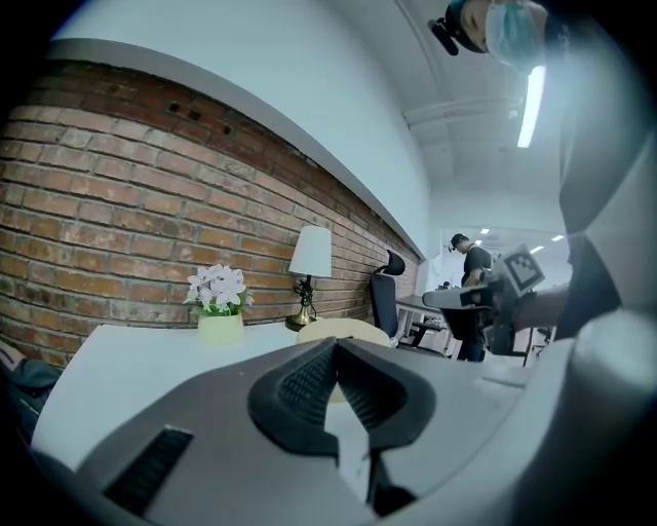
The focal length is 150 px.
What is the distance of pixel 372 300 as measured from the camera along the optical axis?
3.099 ft

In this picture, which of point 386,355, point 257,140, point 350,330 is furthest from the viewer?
point 257,140

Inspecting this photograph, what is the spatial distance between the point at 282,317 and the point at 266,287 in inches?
6.17

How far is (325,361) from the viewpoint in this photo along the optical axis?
92 millimetres

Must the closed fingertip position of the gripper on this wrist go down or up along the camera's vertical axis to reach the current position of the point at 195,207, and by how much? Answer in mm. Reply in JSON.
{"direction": "up", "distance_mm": 212}

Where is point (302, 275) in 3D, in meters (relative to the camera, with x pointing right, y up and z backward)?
(-0.122, -0.059, -0.667)

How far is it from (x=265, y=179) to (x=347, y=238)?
1.792 feet

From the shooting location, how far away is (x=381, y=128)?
86.1cm

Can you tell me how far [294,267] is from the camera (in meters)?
0.531

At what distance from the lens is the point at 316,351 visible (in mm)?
89

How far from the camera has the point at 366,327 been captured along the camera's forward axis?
1.204 ft

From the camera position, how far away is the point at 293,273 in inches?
24.87

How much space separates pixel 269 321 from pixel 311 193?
1.870 ft

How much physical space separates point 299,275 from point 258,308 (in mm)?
217

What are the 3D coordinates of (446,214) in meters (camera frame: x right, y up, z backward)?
(2.195, 0.918, -2.481)

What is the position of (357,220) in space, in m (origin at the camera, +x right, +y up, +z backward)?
(0.174, 0.269, -0.961)

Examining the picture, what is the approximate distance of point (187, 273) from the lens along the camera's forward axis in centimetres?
34.8

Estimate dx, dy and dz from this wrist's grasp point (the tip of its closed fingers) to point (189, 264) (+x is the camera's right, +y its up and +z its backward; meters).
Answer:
(-0.407, 0.047, -0.241)

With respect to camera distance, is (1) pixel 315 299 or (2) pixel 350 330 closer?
(2) pixel 350 330

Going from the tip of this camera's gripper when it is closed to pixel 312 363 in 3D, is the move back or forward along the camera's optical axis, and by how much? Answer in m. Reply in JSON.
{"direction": "back", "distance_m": 0.030}

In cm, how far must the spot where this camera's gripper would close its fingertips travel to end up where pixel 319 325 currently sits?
25.1

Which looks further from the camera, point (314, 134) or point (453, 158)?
point (453, 158)

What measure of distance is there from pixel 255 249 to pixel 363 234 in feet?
2.405

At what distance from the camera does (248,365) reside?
67 millimetres

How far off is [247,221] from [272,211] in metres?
0.103

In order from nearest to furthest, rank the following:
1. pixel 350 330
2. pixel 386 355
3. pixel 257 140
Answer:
pixel 386 355 → pixel 350 330 → pixel 257 140

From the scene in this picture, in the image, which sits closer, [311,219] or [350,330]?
[350,330]
